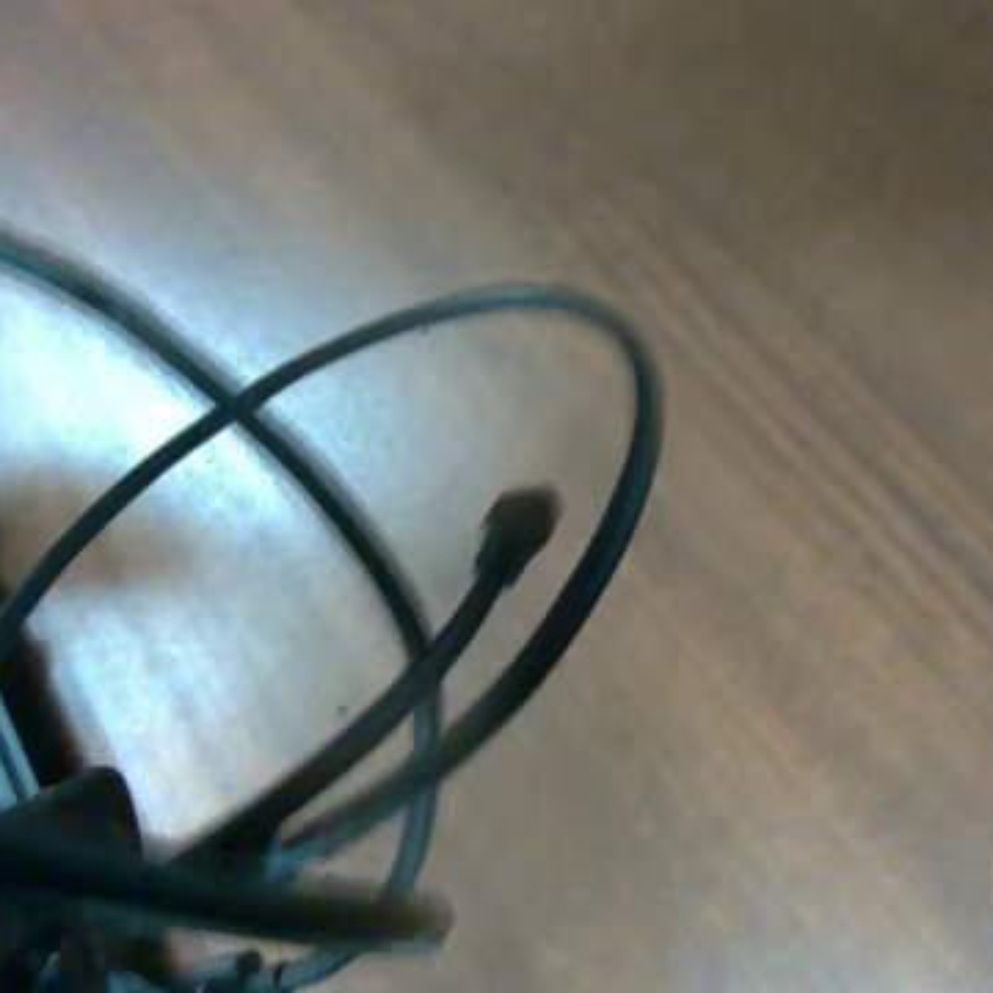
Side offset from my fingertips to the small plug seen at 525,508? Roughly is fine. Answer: Left 2cm.
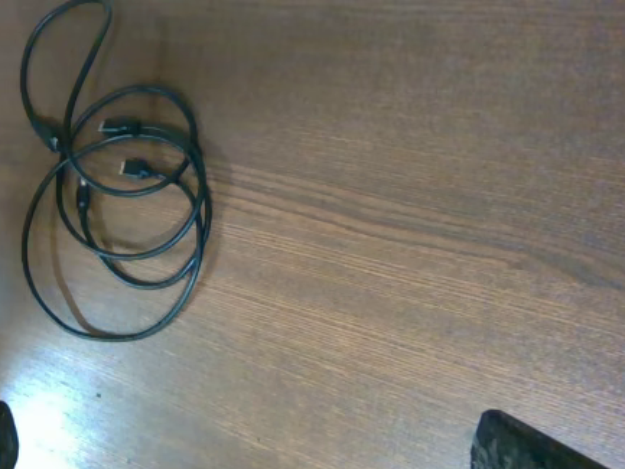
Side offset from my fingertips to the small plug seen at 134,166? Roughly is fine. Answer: Left 11cm.
